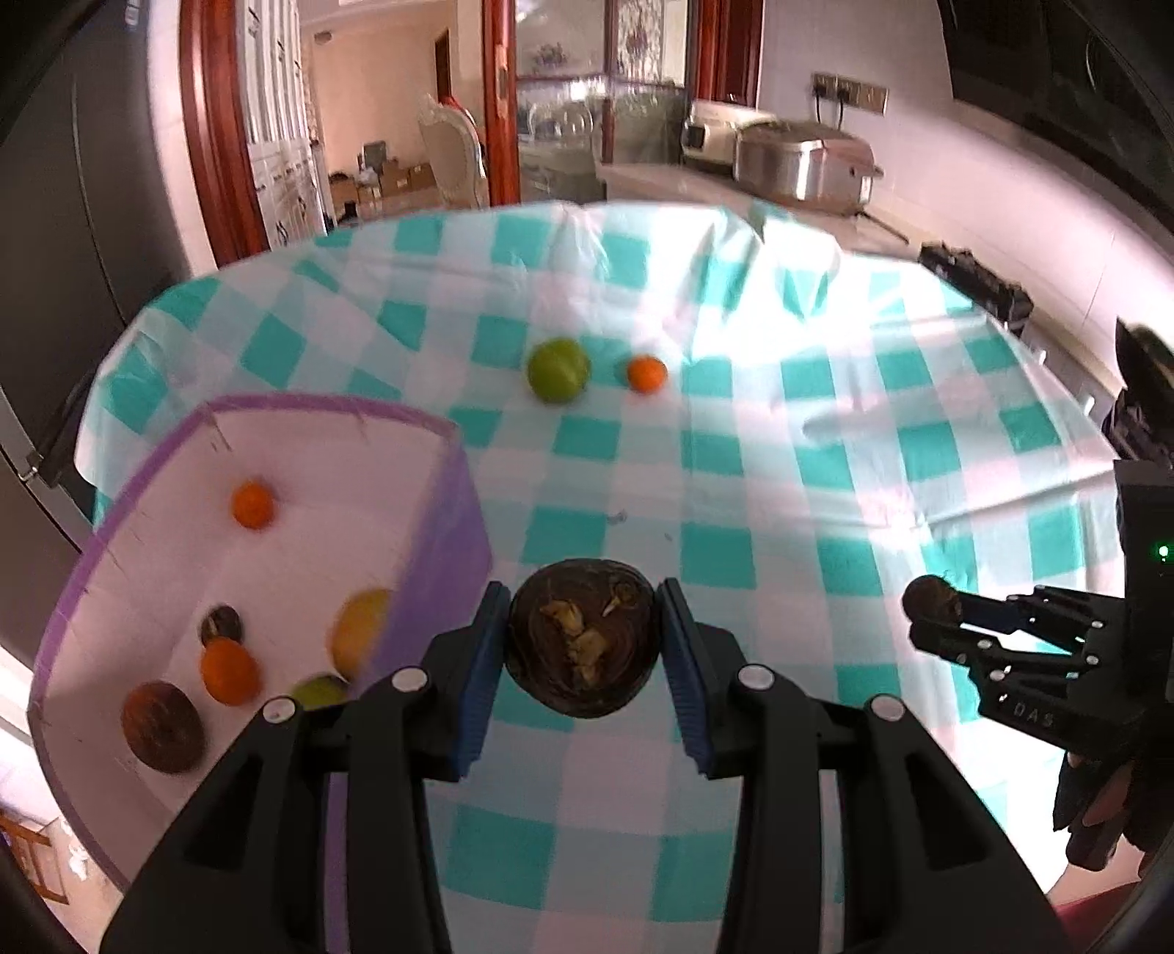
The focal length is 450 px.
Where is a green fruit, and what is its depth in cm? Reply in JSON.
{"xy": [560, 365], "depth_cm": 41.1}
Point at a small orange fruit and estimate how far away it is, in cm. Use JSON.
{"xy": [254, 508], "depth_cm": 30.3}
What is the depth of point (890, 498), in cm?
35.0
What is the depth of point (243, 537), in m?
0.311
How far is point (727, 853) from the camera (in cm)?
17.8
